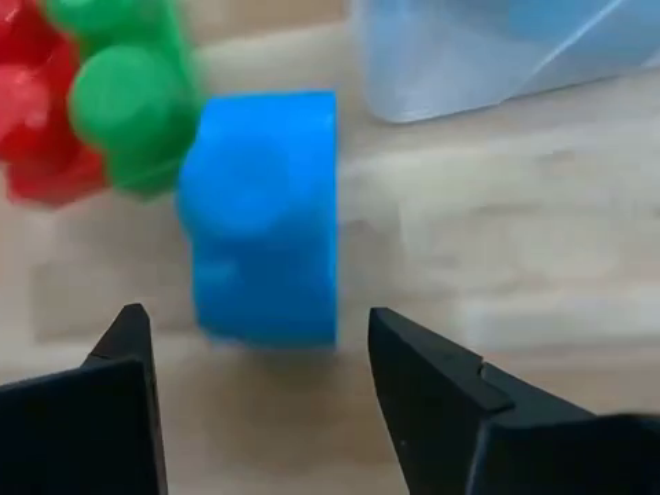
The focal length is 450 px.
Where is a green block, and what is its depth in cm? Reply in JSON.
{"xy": [136, 94], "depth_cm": 10.7}
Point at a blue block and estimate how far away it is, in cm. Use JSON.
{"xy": [256, 179], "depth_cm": 8.9}
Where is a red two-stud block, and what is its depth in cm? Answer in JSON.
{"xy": [14, 128], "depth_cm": 11.0}
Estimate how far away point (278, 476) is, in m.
0.128
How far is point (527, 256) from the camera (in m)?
0.123
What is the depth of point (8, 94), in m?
0.110
